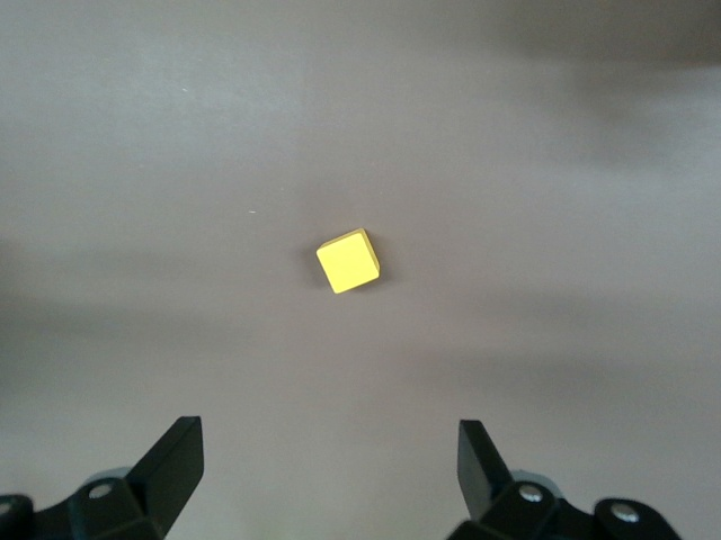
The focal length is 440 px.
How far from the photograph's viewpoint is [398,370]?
511 millimetres

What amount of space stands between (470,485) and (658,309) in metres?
0.454

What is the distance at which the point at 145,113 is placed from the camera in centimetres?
46.3

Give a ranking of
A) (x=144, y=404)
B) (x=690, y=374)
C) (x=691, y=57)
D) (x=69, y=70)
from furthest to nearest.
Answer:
1. (x=144, y=404)
2. (x=690, y=374)
3. (x=69, y=70)
4. (x=691, y=57)

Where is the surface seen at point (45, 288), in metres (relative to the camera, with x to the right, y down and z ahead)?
(-0.378, 0.020, 0.513)

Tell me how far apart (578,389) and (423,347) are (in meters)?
0.188

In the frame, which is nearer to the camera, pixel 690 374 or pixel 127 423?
pixel 690 374

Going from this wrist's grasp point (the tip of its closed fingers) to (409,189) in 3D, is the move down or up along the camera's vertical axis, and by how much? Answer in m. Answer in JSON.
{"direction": "up", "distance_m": 0.148}

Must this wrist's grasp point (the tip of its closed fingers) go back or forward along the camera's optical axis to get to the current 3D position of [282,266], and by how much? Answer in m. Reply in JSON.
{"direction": "forward", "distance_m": 0.328}

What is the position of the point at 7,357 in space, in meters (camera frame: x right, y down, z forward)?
(-0.442, 0.106, 0.536)

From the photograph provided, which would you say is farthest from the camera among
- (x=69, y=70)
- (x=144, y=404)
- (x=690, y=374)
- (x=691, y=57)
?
(x=144, y=404)

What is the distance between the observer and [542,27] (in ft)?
1.393

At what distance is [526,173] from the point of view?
1.494 ft

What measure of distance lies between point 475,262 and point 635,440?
0.292m

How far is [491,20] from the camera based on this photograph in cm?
42.6

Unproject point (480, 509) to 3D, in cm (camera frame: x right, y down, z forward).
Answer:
(3.3, 6.7, 12.2)

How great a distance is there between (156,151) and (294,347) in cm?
26.6

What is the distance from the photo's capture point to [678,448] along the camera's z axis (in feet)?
1.677

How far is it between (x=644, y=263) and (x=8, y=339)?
0.749m

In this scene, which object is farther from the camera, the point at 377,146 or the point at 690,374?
the point at 690,374

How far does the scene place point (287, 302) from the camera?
1.642ft

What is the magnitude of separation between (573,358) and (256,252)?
0.380 metres

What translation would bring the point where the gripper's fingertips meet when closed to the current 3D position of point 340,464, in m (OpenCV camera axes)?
(-0.017, 0.181, 0.379)

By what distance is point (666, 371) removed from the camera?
492 millimetres

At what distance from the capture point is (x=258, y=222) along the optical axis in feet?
1.581

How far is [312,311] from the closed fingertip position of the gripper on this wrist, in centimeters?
34.1
